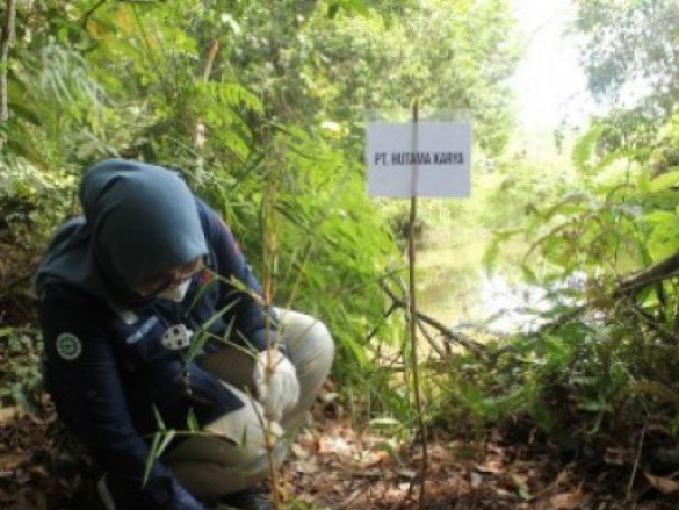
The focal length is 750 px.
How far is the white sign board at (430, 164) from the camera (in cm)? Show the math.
Opposite edges: (365, 158), (471, 158)
Real size ≈ 29.8 cm
Apparent size = 471 - 365 = 106 px
Depth = focal length · real size / apparent size = 750 · 29.8 / 106 = 210.8 cm
